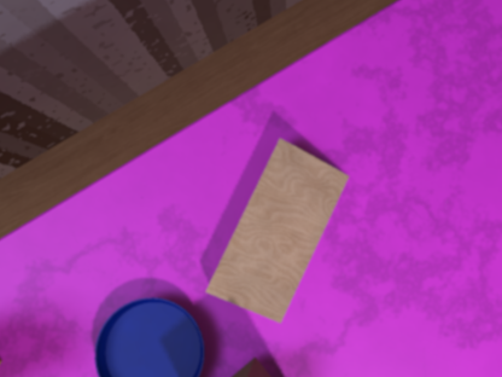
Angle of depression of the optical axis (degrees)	84
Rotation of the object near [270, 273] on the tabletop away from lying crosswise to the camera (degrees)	64
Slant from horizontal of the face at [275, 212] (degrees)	28
